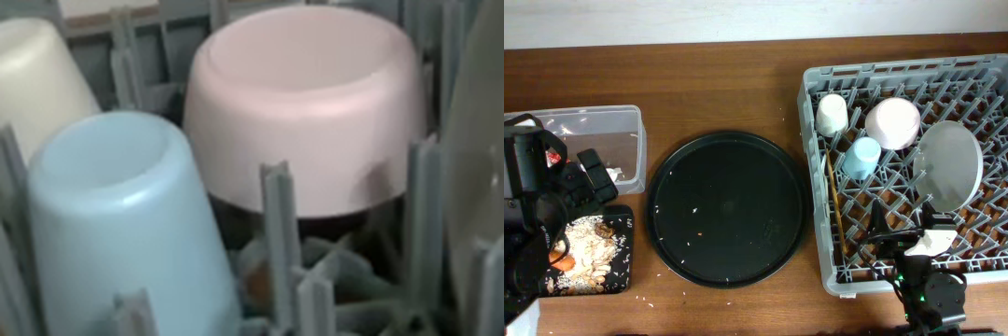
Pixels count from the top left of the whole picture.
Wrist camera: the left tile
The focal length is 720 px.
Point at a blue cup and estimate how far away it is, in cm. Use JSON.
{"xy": [127, 246], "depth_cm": 22.9}
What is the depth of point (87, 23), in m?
0.451
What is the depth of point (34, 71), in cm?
33.4
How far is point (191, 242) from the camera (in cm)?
24.2
